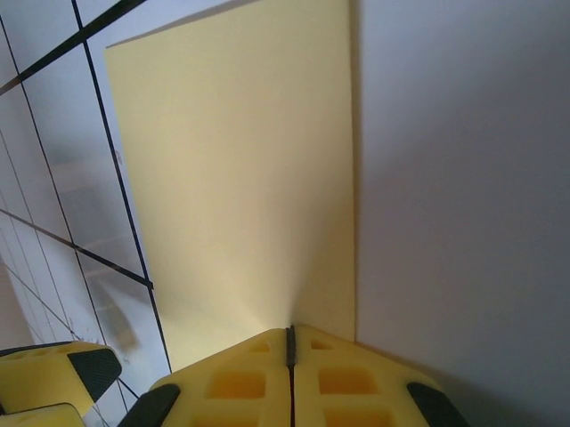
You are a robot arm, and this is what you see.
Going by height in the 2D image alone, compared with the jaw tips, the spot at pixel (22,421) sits lower.
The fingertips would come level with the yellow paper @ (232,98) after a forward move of 0.02 metres.
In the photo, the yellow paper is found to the left of the gripper.
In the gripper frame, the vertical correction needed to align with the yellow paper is 0.06 metres up.
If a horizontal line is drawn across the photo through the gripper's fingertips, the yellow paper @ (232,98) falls above it.
